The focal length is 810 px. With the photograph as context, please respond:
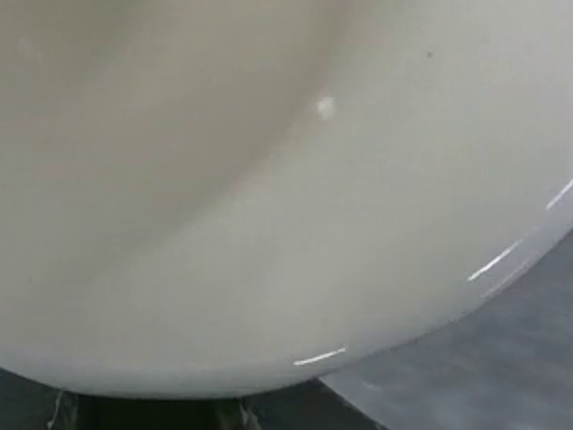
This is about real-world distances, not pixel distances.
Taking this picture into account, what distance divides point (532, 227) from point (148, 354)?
0.042 meters

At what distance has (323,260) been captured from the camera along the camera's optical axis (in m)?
0.090

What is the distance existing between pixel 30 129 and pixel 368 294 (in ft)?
0.147

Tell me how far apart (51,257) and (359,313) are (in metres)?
0.034

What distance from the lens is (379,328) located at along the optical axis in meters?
0.087

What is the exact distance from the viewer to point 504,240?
8.9 cm

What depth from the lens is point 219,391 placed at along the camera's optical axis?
87mm

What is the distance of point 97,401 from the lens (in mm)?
97

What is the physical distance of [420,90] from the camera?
0.316ft

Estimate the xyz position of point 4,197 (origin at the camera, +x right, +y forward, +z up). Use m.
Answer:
(-0.033, 0.090, 0.002)

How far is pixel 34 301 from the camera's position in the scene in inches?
3.36

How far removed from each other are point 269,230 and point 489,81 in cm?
2.9

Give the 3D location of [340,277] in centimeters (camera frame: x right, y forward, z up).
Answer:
(0.5, 8.9, -0.7)

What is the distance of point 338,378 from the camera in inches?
13.25

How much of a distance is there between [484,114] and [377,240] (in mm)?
18

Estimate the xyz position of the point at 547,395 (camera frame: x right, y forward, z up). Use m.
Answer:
(0.093, 0.312, -0.065)

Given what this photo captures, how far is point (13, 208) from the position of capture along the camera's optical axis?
0.295 ft
